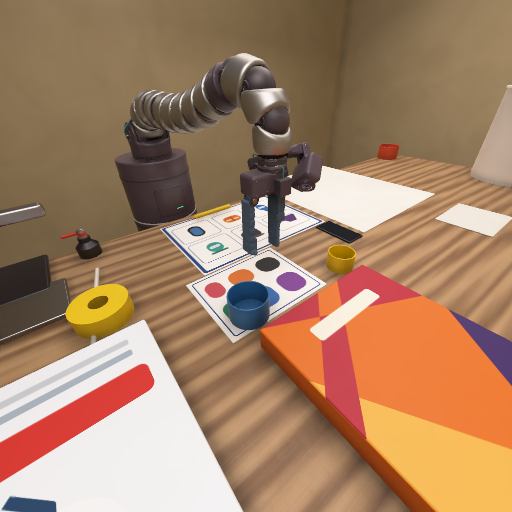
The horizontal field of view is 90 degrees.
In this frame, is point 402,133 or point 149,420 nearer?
point 149,420

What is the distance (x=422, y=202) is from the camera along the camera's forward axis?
3.598 ft

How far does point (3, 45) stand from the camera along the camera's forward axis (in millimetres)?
1469

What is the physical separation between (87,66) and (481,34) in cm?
300.6

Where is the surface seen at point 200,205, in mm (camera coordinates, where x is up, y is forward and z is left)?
(534, 2690, 587)

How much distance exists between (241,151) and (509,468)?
2798mm

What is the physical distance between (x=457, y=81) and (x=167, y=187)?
2.772 meters

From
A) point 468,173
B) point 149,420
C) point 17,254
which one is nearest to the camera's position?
point 149,420

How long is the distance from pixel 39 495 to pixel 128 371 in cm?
16.6

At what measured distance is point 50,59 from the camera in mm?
1602

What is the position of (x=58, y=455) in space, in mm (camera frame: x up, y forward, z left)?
(-269, 343, 267)

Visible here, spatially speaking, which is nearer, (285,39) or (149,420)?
(149,420)

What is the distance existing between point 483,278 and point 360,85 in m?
3.071

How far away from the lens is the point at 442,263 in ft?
2.427

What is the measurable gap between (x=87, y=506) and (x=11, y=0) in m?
2.360

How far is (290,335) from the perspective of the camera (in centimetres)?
48.4

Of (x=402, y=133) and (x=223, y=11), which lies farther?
(x=402, y=133)

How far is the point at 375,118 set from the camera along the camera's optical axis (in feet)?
9.577

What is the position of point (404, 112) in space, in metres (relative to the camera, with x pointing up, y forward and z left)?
(1.505, 2.667, -1.557)

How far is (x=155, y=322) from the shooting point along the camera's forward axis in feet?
1.954

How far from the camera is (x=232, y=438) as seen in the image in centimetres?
39.5

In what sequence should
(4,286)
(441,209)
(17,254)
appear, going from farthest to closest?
(17,254) > (441,209) > (4,286)

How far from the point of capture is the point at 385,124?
9.375ft
